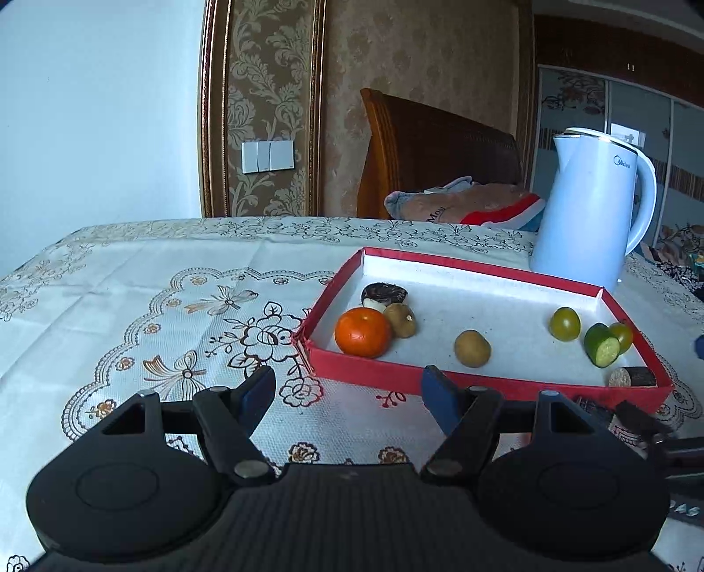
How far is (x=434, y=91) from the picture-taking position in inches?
55.30

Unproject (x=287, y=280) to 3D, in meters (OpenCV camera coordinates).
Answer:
(-0.070, -0.014, 0.376)

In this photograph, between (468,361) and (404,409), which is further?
(468,361)

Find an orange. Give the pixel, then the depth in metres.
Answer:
(363, 332), 0.240 metres

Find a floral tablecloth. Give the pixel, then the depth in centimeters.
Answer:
(132, 308), 29.9 centimeters

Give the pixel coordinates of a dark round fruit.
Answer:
(384,294)

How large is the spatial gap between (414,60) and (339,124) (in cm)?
58.6

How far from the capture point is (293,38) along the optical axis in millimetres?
771

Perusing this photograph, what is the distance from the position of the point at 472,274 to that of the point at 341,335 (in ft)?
0.637

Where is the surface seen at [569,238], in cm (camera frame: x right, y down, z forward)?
(30.0, -7.4, 37.2)

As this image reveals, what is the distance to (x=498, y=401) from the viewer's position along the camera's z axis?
88 millimetres

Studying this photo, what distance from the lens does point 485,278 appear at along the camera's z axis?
1.175 ft

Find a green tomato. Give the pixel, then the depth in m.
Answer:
[564, 324], 0.269 m

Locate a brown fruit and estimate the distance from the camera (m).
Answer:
(401, 320), 0.273 m

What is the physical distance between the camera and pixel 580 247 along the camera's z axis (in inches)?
14.27

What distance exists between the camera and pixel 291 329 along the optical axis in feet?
0.947

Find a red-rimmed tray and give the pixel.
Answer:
[484, 382]

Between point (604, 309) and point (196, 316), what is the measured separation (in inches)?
18.15

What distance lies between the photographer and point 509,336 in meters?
0.288

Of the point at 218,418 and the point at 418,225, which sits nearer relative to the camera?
the point at 218,418

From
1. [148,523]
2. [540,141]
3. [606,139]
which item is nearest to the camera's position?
[148,523]

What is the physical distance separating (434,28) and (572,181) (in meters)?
1.485

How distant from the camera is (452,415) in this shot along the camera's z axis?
0.328 feet
